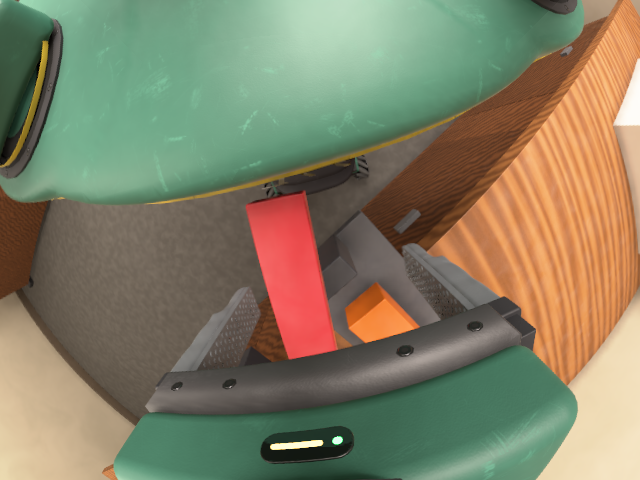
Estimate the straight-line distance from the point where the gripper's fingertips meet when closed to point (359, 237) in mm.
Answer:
200

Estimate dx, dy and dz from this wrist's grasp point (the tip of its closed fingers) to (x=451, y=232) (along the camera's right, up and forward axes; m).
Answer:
(0.212, 0.042, 0.217)

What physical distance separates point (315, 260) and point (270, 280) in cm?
4.1

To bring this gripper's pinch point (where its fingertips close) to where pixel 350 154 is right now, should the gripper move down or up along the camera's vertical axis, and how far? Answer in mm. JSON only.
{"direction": "up", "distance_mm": 77}

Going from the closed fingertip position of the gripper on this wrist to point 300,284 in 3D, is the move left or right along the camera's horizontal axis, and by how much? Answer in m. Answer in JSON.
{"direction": "left", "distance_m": 0.022}

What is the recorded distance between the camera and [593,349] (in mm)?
517

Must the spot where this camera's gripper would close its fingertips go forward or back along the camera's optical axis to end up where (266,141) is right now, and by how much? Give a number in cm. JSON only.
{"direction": "back", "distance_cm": 7.4}

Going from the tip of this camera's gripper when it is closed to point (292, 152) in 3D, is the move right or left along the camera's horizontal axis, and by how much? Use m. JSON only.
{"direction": "left", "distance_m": 0.018}

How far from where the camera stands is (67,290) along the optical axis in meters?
1.381

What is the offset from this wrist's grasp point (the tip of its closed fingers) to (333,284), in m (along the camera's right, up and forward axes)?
(0.008, -0.018, 0.097)

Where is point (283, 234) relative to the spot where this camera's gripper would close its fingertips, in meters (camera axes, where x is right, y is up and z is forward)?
(-0.035, 0.034, 0.021)

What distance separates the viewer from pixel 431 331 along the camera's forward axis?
0.066m

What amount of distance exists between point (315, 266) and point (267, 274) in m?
0.040

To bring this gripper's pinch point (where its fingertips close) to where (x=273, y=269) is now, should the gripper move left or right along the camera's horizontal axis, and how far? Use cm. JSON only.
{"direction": "left", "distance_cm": 4.4}

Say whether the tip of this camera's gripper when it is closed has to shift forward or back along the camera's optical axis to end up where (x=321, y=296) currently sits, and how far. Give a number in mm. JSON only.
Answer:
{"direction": "forward", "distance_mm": 35}

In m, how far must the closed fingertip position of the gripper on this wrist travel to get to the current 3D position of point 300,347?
0.088

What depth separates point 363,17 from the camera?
0.294 ft

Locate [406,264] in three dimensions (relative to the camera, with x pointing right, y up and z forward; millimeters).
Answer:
(59, -17, 171)

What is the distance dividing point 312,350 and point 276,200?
14.1 cm

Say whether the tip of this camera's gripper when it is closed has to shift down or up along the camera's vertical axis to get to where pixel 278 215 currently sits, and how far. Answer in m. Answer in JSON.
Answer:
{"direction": "up", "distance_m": 0.049}
